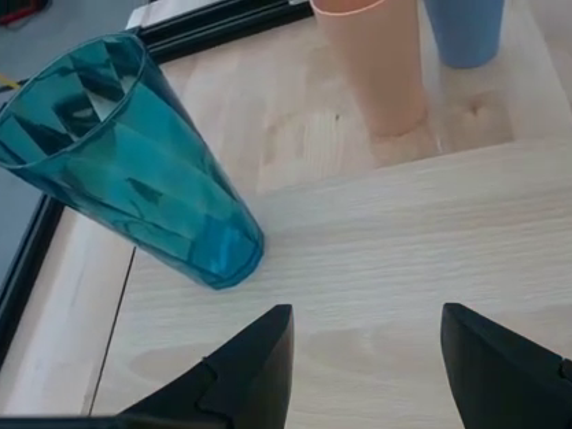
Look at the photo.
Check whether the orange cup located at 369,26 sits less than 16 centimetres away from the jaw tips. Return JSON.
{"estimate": false}
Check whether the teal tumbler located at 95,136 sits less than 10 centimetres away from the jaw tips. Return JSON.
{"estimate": false}
